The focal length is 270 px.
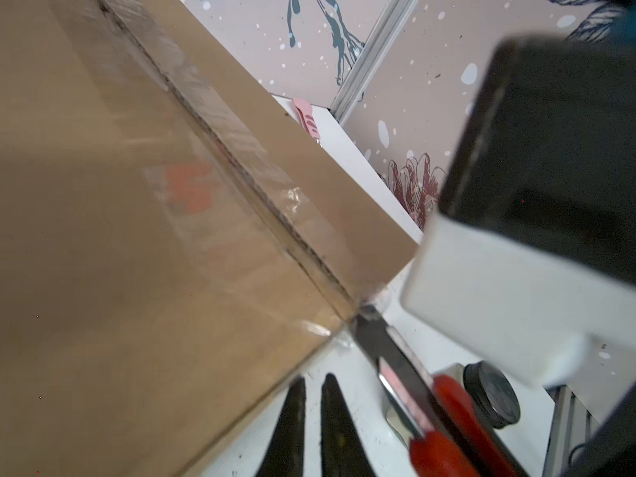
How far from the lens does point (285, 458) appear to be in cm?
6.2

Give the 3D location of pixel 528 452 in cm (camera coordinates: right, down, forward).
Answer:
(26.2, 25.0, 34.6)

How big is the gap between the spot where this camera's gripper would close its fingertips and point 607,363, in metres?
0.60

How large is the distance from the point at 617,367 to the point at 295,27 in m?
0.79

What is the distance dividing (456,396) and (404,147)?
24.55 inches

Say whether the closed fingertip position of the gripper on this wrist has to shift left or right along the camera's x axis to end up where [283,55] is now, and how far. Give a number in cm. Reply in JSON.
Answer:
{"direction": "left", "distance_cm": 7.0}

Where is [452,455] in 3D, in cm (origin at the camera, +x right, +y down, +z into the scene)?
(3.4, 5.2, 7.1)

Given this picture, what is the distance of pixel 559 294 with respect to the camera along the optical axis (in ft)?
0.13

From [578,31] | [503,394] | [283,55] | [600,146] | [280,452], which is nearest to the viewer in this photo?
[600,146]

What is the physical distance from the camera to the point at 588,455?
3.35 inches

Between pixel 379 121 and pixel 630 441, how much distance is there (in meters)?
0.68

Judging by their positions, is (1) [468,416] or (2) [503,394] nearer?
(1) [468,416]

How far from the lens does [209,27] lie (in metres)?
0.45

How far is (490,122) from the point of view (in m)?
0.04

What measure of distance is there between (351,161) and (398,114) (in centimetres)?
17.8

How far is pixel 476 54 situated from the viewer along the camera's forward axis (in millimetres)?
501

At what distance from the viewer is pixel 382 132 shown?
0.67 meters

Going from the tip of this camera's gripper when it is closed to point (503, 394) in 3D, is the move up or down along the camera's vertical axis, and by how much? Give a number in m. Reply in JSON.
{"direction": "down", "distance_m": 0.063}

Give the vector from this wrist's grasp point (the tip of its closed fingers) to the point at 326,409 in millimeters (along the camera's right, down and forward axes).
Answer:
(5, -4, -19)

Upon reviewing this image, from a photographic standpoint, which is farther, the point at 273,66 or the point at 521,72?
the point at 273,66

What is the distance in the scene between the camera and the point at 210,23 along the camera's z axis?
0.45m

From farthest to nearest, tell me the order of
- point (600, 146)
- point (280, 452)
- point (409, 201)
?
point (409, 201) → point (280, 452) → point (600, 146)

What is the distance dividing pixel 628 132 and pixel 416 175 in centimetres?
62.9

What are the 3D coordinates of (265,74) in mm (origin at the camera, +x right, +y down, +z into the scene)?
(-114, -329, 567)

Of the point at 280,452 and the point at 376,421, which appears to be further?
the point at 376,421

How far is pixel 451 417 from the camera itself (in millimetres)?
81
